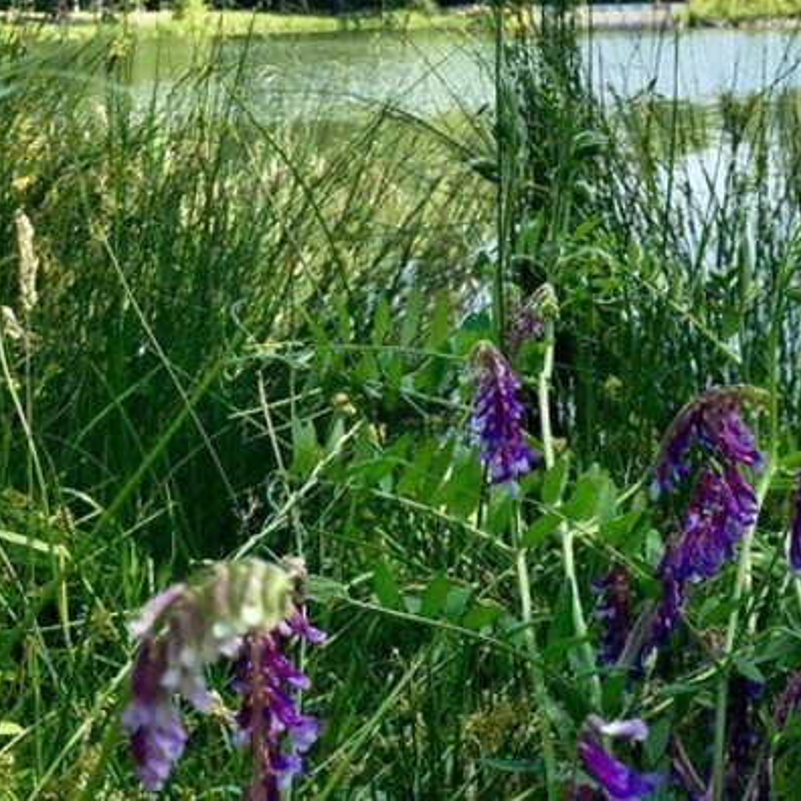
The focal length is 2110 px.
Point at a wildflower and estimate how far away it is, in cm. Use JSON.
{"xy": [706, 498], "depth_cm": 77.3}
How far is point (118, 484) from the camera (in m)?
1.103
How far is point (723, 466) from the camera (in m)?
0.770
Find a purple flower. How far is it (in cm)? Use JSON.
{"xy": [211, 638], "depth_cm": 60.5}
